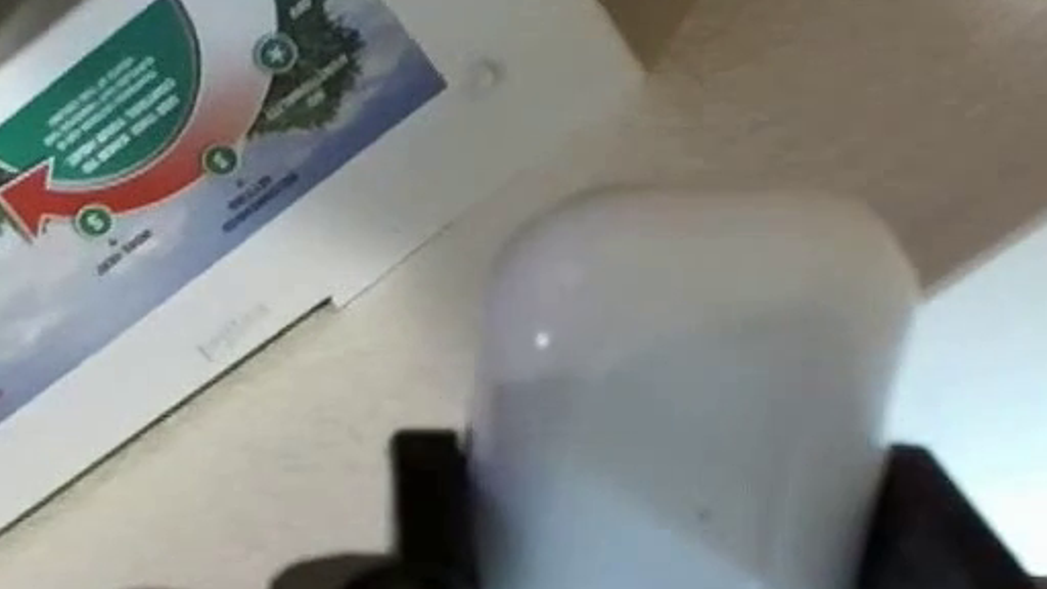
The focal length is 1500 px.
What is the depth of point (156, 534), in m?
0.468
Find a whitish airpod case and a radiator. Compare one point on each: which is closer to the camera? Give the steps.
Whitish airpod case: at (688, 432), depth ~ 14.9 cm
Radiator: at (244, 166), depth ~ 46.2 cm
Depths: 14.9 < 46.2
Answer: whitish airpod case
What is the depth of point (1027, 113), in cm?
36.8
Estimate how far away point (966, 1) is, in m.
0.412
